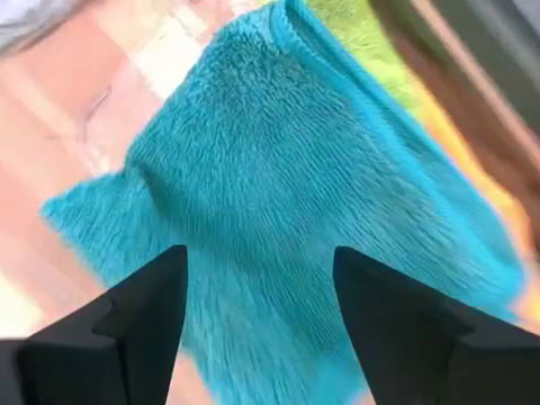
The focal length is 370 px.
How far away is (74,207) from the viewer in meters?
0.142

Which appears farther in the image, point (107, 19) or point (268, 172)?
point (107, 19)

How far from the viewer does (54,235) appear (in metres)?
0.201

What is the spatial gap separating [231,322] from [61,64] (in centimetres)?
16.0

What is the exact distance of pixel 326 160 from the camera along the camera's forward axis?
5.43 inches

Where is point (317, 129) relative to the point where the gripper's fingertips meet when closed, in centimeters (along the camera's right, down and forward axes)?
(1.7, -4.5, 2.5)

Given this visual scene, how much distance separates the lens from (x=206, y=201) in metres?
0.147

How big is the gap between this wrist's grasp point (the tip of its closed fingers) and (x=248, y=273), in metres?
0.051

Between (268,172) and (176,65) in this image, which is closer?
(268,172)

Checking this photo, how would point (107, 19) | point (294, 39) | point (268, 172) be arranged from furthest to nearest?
point (107, 19)
point (268, 172)
point (294, 39)

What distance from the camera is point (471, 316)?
6.9cm

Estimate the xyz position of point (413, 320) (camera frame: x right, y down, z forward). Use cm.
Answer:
(2.7, 2.2, 7.2)

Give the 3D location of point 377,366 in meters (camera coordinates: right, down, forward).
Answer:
(0.024, 0.037, 0.085)

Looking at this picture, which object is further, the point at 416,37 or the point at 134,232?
the point at 416,37

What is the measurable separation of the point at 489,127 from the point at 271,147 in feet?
0.436

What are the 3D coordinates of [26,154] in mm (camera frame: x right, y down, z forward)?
(-137, -27, 192)

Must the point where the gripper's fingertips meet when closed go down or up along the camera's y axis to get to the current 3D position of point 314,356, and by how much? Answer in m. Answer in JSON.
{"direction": "down", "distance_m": 0.050}

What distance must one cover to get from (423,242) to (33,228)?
202 mm

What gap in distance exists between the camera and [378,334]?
0.084 m

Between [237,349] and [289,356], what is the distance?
0.077ft

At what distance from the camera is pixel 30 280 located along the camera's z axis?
20.5cm

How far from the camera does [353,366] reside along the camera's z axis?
162mm

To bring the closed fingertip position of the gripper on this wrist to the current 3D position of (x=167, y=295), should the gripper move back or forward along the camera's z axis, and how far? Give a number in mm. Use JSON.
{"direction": "back", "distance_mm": 34}

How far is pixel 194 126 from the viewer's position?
0.451 ft

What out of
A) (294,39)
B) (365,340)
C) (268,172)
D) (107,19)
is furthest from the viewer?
(107,19)

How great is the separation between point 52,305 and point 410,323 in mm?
211
